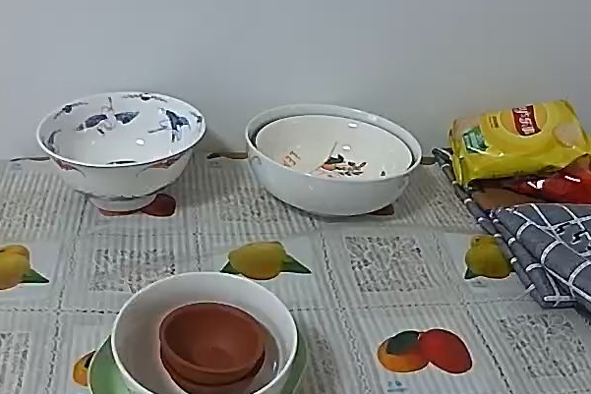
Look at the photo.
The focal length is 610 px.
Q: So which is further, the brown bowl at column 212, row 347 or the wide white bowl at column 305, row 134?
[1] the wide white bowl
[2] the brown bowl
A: 1
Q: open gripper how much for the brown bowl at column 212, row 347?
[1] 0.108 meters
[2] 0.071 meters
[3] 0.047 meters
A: 2
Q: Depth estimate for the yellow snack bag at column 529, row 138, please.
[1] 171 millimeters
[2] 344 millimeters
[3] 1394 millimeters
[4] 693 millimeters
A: 4
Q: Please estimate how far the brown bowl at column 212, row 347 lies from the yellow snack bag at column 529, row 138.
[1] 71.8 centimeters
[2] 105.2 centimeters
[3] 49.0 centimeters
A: 3
